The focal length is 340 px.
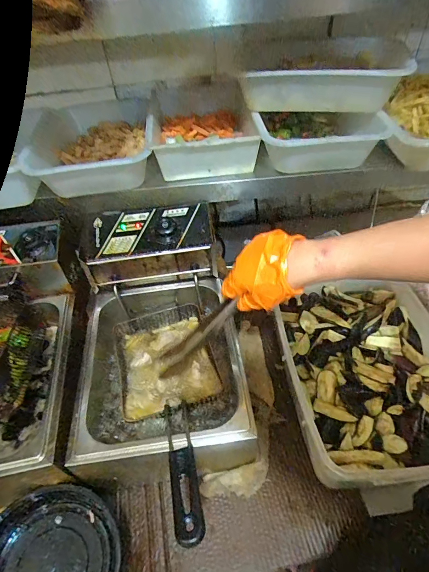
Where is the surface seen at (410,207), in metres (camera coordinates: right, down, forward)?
(0.677, -0.270, 1.169)

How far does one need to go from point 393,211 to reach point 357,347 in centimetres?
71.1

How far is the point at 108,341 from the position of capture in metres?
0.719

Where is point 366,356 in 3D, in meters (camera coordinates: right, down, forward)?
(0.305, 0.142, 0.682)

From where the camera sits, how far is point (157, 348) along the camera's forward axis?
0.703 m

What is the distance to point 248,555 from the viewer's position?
52.9 centimetres

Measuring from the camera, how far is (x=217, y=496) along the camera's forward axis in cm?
58.2

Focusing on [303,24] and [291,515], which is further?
[303,24]

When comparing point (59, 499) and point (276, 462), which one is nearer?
point (59, 499)

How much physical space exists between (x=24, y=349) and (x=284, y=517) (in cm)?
55.3

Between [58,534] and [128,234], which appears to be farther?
[128,234]

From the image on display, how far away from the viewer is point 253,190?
732mm

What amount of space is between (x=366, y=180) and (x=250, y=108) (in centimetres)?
30.0

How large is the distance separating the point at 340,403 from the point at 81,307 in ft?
1.786

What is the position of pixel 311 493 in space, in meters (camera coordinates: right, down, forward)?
(0.166, 0.353, 0.577)

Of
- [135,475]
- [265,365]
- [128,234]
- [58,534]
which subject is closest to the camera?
[58,534]

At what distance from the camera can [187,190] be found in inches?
28.24

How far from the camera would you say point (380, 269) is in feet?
1.246

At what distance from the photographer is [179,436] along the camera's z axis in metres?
0.506

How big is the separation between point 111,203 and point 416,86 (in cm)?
76.2

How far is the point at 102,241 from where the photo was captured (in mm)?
679

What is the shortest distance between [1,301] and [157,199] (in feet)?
1.234

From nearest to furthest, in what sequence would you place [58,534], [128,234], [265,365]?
[58,534]
[128,234]
[265,365]
